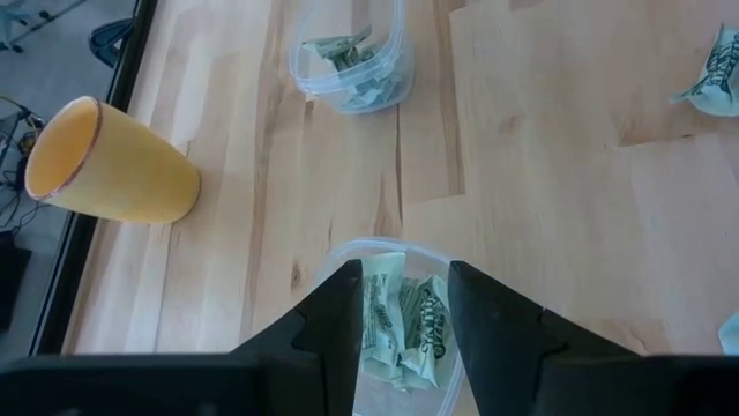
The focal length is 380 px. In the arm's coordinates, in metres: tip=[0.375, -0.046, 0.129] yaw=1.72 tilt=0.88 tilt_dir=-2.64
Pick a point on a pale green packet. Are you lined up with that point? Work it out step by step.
Pale green packet: at (711, 94)
Where the gripper would land if lowered vertically: (475, 333)
Gap right in the picture ~ 0.135 m
Gap up in the picture ~ 0.104 m
Picture right, in the arm's axes = (cos(yaw), sin(yaw)) = (cos(1.72), sin(1.72)) = (-0.149, 0.989)
Picture up, in the arm's axes = (-sin(yaw), cos(yaw)) = (-0.989, -0.149)
Move = gap right * picture right + gap up * picture up = 0.135 * (-0.149, 0.989) + 0.104 * (-0.989, -0.149) = (-0.123, 0.118) m
New position = tip + move = (0.375, -0.046) + (-0.123, 0.118) = (0.252, 0.072) m
Distance to move = sqrt((-0.123)**2 + 0.118**2) = 0.170 m
Lined up (within 0.02 m)? 0.170 >= 0.02, so no
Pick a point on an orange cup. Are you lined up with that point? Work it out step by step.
Orange cup: at (109, 172)
Where the gripper would land if lowered vertically: (475, 333)
Gap right in the picture ~ -0.234 m
Gap up in the picture ~ 0.115 m
Picture right, in the arm's axes = (cos(yaw), sin(yaw)) = (cos(1.72), sin(1.72)) = (-0.149, 0.989)
Picture up, in the arm's axes = (-sin(yaw), cos(yaw)) = (-0.989, -0.149)
Move = gap right * picture right + gap up * picture up = -0.234 * (-0.149, 0.989) + 0.115 * (-0.989, -0.149) = (-0.079, -0.249) m
New position = tip + move = (0.375, -0.046) + (-0.079, -0.249) = (0.296, -0.295) m
Distance to move = sqrt((-0.079)**2 + (-0.249)**2) = 0.261 m
Lined up (within 0.02 m)? 0.261 >= 0.02, so no
